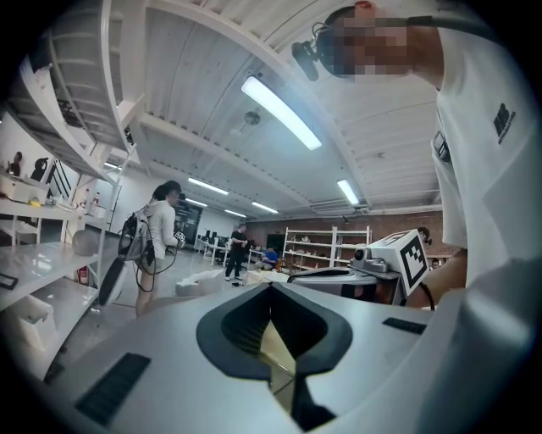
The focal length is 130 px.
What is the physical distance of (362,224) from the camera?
382.2cm

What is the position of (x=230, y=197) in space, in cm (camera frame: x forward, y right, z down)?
(512.5, -162.6, -90.8)

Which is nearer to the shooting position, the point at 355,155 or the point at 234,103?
the point at 234,103

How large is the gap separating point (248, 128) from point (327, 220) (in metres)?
4.196

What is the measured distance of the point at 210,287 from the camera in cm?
176.7

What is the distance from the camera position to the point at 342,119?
144.0 cm

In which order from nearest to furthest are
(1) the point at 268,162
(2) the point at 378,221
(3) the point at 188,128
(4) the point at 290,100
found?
(4) the point at 290,100 → (3) the point at 188,128 → (1) the point at 268,162 → (2) the point at 378,221

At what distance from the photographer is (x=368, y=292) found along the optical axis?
123mm

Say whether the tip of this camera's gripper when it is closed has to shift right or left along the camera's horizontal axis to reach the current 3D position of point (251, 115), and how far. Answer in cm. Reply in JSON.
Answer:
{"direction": "left", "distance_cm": 22.9}

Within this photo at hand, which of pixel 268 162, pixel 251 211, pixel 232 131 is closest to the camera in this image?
pixel 232 131

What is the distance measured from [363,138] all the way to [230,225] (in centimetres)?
558.0

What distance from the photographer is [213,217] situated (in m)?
5.419

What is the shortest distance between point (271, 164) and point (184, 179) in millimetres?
3208

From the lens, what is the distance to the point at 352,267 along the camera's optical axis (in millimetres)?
176

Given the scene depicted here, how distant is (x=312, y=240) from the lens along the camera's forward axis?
4833 mm

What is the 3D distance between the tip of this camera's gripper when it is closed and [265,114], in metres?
2.271

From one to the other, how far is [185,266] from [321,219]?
5.227m

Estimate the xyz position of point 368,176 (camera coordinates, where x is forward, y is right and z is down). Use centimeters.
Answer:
(251.5, 233.3, -100.3)

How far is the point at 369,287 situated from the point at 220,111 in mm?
2537

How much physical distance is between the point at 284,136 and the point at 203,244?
5322 millimetres

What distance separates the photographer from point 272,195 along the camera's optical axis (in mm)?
4743

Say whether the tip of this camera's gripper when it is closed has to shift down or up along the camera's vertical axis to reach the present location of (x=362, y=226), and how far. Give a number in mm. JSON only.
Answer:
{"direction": "down", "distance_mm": 209}

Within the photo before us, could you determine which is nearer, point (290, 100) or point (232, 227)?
point (290, 100)

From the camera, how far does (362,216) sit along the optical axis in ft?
12.806

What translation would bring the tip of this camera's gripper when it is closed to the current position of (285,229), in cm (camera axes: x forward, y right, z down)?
(578.8, 72.0, 42.5)

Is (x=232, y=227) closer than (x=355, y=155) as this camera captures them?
No

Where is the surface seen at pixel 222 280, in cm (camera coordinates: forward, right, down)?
(217.6, -89.1, 115.7)
